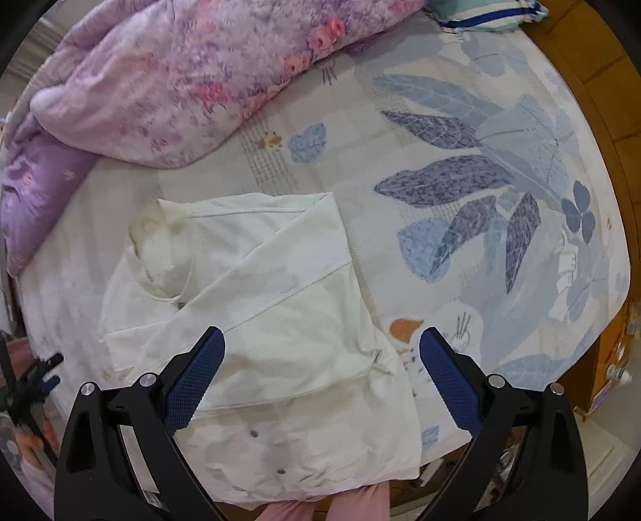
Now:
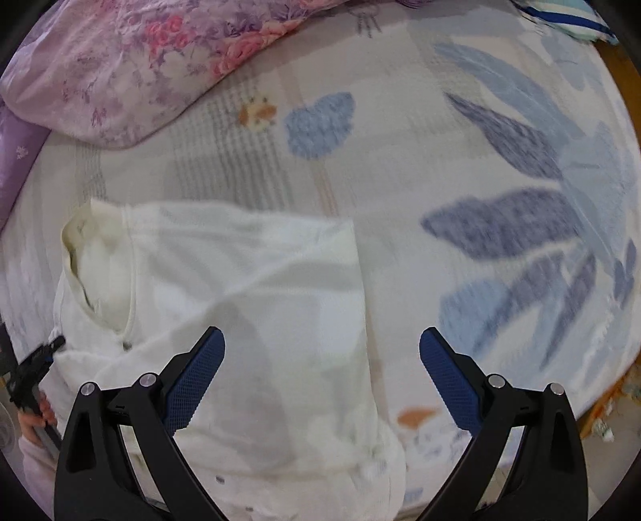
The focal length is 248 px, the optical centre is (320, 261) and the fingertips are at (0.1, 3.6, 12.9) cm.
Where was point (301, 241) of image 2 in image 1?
[304, 207]
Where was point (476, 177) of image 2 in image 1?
[407, 158]
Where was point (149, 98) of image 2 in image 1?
[203, 133]
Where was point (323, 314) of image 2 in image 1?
[323, 246]
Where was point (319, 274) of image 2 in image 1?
[317, 223]
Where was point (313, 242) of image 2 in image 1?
[312, 207]
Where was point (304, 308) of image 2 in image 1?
[311, 244]
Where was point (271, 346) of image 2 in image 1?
[291, 275]
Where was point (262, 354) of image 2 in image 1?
[286, 282]
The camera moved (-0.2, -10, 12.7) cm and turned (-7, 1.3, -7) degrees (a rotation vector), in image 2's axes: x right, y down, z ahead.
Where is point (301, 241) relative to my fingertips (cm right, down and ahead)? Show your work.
In image 1: (304, 207)
Lens distortion: small
Without the rotation = (304, 207) rotated by (7, -1.3, 7) degrees = (307, 172)
Shift in y = 172 - 241 = -69 px
Pixels from centre = 172 - 261 = -89 px
Depth = (focal length · move down - pixels from centre · move ahead) / shift = (248 · (-10) - (-89) · 12.7) / (-69) = (-2480 - (-1130.3)) / (-69) = -1349.7 / (-69) = 19.6 cm
Right of the camera = (x - centre x) · depth / focal length = (301 - 320) · 19.6 / 248 = -1.5 cm
Down from the camera = (y - centre y) · depth / focal length = (241 - 261) · 19.6 / 248 = -1.6 cm
Offset = (right, down, depth) - fingertips = (-1.5, -1.6, 19.6) - (0.1, 3.6, 12.9) = (-1.6, -5.2, 6.7) cm
Would closing now pinch that exact spot? no
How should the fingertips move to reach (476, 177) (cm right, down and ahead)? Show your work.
In image 1: (407, 158)
Lens distortion: too large to triangulate
Estimated depth ≈ 18.7 cm
Right of the camera ≈ 14.5 cm
Down from the camera ≈ -7.7 cm
Offset = (right, down, depth) - fingertips = (14.5, -7.7, 18.7) - (0.1, 3.6, 12.9) = (14.4, -11.3, 5.8) cm
Would closing now pinch that exact spot? no
